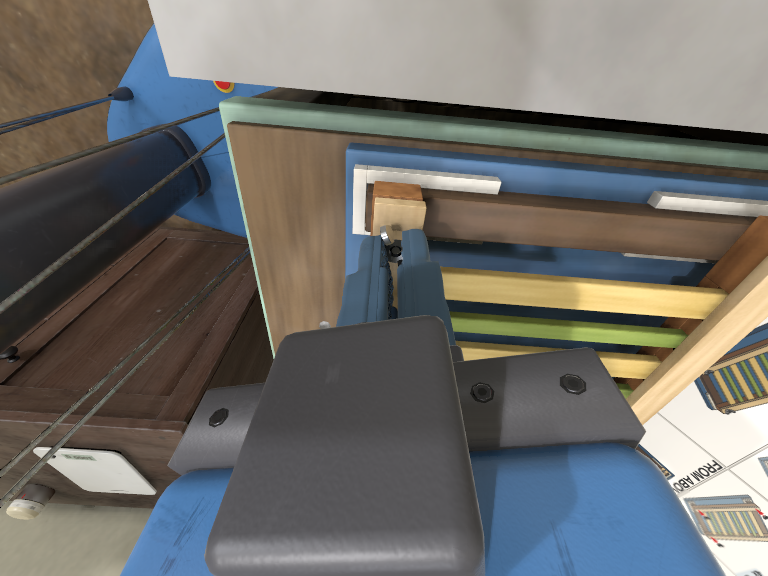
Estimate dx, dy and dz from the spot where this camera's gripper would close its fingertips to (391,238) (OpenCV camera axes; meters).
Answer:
(-0.003, -0.008, -0.008)

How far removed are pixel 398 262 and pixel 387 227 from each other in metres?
0.02

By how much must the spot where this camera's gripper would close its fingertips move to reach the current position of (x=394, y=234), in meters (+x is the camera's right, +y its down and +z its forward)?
(-0.001, -0.011, 0.001)

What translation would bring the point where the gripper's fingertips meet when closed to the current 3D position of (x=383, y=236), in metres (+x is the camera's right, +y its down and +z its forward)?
(-0.007, -0.008, -0.014)

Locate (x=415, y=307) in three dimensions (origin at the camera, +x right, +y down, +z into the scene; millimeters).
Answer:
(10, 6, 104)

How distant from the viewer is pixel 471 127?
20.5cm

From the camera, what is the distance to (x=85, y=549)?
80.0cm

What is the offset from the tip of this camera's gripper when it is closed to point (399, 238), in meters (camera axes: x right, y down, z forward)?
(0.001, -0.009, -0.002)

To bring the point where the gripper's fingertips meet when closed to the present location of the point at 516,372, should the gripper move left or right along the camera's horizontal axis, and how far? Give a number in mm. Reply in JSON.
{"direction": "right", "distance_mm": 22}

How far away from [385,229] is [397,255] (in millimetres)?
21

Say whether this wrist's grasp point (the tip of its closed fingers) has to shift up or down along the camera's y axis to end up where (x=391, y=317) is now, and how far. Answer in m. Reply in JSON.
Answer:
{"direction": "down", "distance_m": 0.028}

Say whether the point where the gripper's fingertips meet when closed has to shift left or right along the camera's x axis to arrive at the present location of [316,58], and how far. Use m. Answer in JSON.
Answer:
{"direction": "left", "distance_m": 0.041}

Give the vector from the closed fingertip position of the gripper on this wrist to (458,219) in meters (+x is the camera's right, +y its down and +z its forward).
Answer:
(0.039, -0.026, 0.034)

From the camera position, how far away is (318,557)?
0.03m

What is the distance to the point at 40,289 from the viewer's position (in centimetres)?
44.6

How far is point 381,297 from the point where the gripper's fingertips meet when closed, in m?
0.05

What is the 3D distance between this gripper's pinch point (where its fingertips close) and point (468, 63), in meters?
0.10

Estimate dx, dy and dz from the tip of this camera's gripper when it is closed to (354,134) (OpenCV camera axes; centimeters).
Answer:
(-2.5, -8.2, 4.4)

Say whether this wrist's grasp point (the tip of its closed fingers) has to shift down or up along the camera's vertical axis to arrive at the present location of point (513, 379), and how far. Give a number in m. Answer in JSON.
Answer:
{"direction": "down", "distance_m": 0.035}
